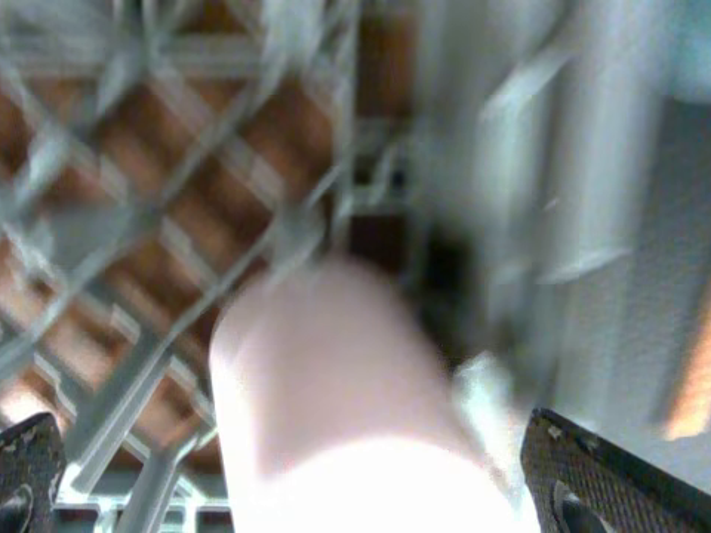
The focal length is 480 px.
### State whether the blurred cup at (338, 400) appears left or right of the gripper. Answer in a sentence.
For the blurred cup at (338, 400), it's right.

